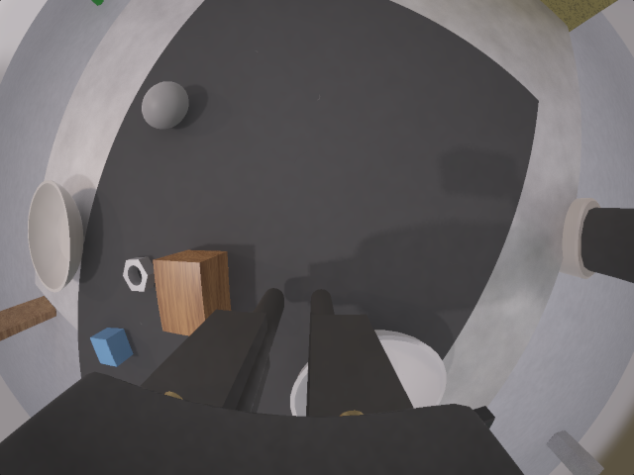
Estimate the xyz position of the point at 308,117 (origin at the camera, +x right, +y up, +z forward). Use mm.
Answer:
(-6, 85, 159)

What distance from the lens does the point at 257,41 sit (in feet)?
0.500

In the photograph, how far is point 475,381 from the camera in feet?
0.588

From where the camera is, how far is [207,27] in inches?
5.91

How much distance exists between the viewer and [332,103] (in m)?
0.158

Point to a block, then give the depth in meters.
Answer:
(190,288), 0.125 meters

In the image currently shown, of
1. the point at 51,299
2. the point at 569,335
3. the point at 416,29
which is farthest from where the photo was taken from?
the point at 569,335

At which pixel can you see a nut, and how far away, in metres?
(135, 276), 0.165 metres

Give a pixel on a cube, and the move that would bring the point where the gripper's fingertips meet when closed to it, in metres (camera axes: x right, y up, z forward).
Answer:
(112,346), offset (-0.174, -0.059, 0.001)

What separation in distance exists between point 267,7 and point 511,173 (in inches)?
10.24

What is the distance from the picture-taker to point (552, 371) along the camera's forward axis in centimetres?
86.5

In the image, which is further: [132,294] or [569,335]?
[569,335]

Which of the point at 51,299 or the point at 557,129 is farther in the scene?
the point at 51,299

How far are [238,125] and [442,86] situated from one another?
0.537 feet

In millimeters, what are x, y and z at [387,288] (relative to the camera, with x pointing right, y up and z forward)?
(51, -37, 169)

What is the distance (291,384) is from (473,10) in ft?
1.362

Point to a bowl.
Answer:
(54, 236)

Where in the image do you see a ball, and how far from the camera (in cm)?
[164,105], 12.7 cm

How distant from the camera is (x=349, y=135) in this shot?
16.0 centimetres

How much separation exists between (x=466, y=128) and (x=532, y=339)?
1346 millimetres

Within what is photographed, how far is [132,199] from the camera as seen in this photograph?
0.540 ft

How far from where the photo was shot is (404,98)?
157mm
